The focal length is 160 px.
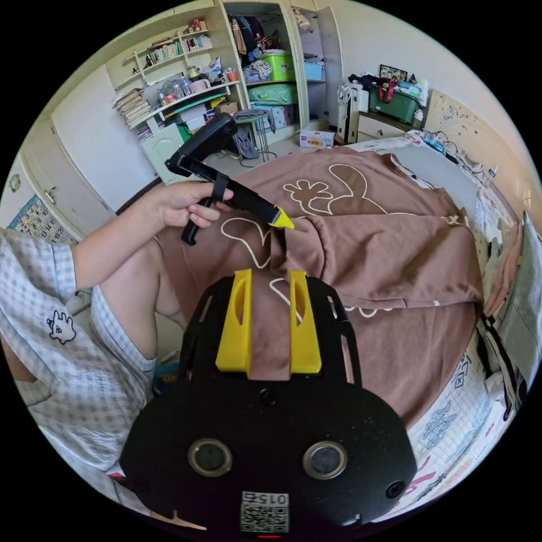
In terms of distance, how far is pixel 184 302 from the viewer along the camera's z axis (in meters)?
0.25

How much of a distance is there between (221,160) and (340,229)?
7.166ft

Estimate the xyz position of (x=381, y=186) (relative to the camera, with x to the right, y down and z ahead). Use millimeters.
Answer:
(294, -239, 332)

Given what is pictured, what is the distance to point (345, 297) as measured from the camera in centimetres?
21.2

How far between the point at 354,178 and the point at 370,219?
17.8 cm

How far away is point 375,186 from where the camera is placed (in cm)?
33.4

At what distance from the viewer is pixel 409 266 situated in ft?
0.69

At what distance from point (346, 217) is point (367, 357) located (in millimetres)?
248

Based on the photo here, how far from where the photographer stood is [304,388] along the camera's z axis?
4.7 cm

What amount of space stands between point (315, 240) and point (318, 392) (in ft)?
0.74

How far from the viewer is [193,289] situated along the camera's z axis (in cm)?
24.8

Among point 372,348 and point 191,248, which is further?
point 191,248

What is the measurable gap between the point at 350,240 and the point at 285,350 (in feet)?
0.68

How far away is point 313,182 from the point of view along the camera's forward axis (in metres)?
0.36

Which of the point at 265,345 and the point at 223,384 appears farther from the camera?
the point at 265,345

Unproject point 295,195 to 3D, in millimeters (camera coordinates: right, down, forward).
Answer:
(52, -180, 334)

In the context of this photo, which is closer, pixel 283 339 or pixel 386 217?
pixel 283 339

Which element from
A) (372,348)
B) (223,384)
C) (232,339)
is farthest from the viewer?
(372,348)

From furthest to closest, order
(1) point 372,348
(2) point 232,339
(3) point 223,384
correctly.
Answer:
(1) point 372,348
(2) point 232,339
(3) point 223,384

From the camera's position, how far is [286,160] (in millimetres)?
424

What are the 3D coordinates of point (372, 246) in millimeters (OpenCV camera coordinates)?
(174, -50, 242)

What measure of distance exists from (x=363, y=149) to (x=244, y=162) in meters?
1.48

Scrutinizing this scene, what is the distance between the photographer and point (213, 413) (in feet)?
0.12
